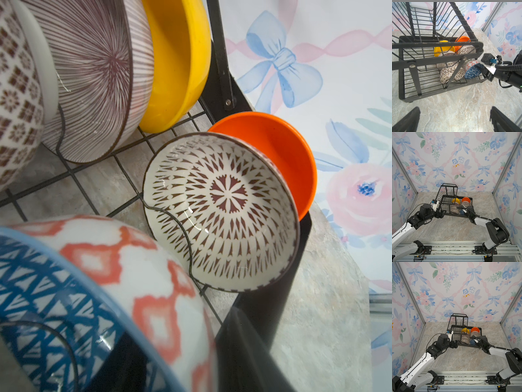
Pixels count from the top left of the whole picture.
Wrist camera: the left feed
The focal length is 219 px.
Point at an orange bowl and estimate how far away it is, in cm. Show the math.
Position in the image: (283, 152)
Endpoints: (234, 113), (315, 191)
Span in pixels = sqrt((315 - 234)^2 + (191 - 113)^2) = 112 px
True span ≈ 9.4 cm
Depth = focal length * true span / span in pixels = 219 * 9.4 / 112 = 18.4 cm
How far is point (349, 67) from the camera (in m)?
0.312
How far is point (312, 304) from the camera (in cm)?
31.9
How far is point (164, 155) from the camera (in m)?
0.162
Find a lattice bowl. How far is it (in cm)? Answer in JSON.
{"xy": [224, 210], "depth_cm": 18.9}
